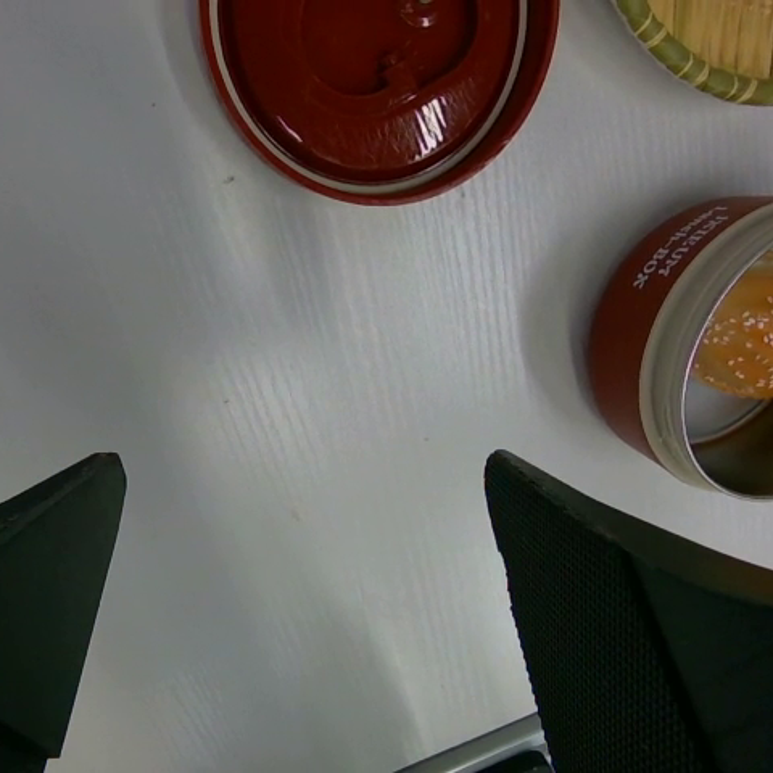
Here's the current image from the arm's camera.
Q: What's the along-axis gap between the gripper tips and the woven plate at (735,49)? In cm, please.
A: 16 centimetres
Q: How far forward of the tool tip is the red lid, along the tool axis? In cm, please.
A: 13 centimetres
Q: How far do I shift left or right to line up with the woven plate? In cm, please.
A: right by 15 centimetres
Q: In this picture, the red lid is left of the gripper or right?
A: right
